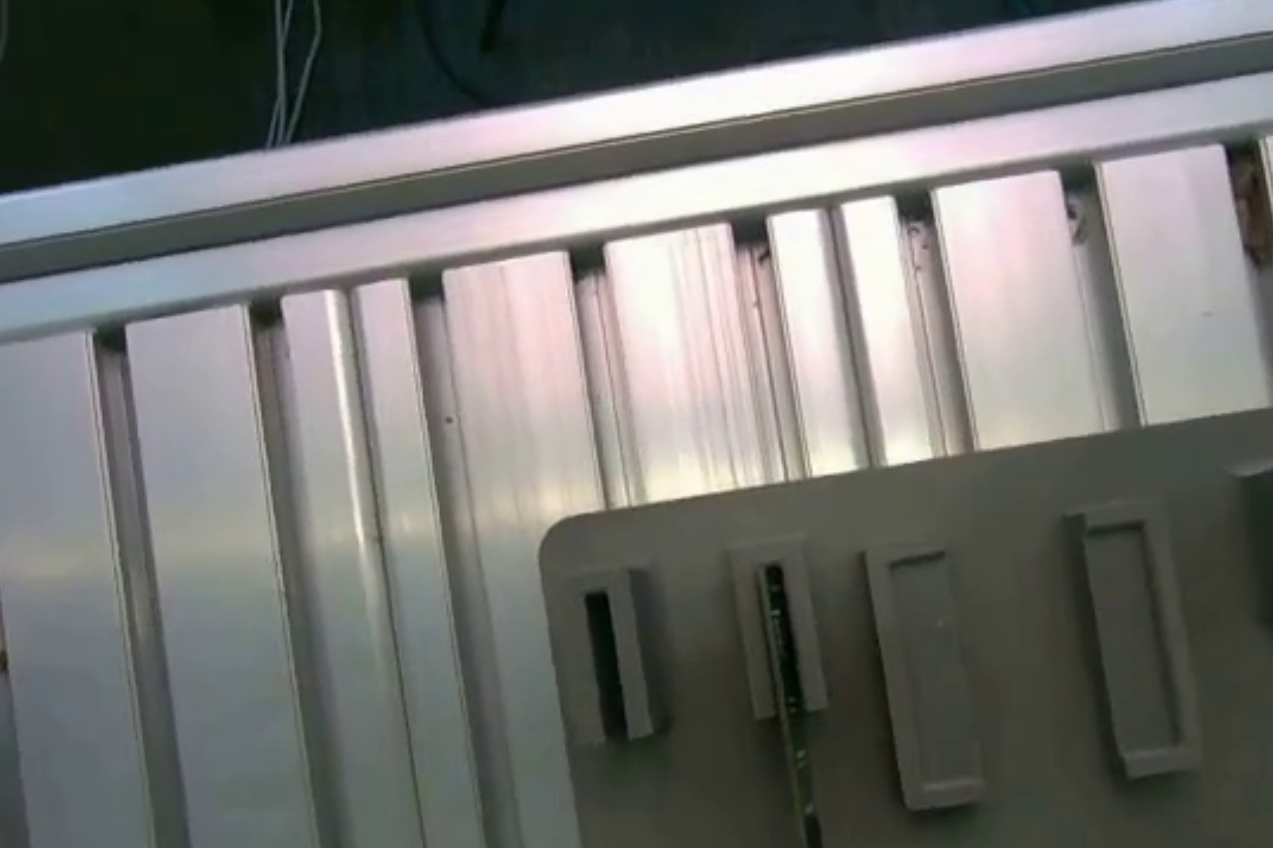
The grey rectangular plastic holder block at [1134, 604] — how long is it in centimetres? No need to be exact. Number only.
6
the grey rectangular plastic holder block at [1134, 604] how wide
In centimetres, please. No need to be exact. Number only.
2
